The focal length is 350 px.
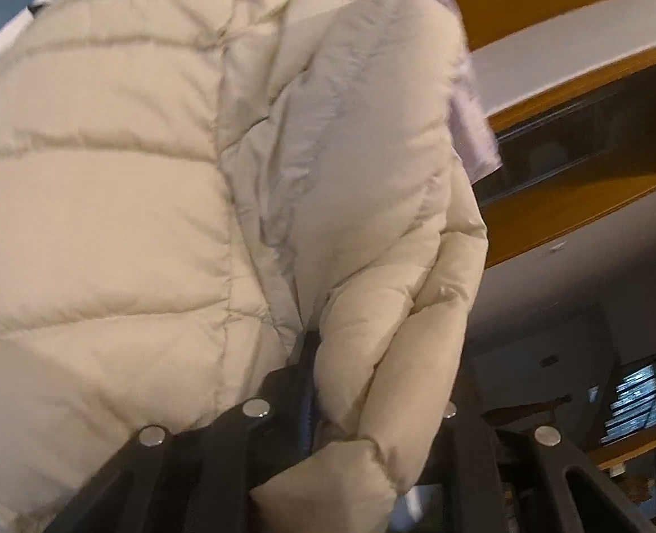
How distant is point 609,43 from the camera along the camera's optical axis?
0.456 metres

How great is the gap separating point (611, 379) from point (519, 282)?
3.122m

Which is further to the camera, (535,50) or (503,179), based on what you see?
(503,179)

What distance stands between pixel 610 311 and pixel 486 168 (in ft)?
14.688

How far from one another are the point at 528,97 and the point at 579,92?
16.3 cm

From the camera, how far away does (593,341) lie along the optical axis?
356.3cm

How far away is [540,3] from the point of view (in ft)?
1.280

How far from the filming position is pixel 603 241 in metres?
1.603

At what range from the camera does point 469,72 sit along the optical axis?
1.438 feet

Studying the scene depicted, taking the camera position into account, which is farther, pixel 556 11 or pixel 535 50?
pixel 535 50

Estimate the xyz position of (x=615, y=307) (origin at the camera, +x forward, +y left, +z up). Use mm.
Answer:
(3384, -3771, -563)

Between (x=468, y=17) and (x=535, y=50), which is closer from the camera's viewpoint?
(x=468, y=17)

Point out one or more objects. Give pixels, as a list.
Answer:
- cream puffer jacket [128, 186]

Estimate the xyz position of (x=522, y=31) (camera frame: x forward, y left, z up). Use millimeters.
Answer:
(455, -354, 438)

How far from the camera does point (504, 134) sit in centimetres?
115.3

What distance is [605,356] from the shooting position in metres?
3.403

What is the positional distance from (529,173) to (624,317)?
3.745 metres

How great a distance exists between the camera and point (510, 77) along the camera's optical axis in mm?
565
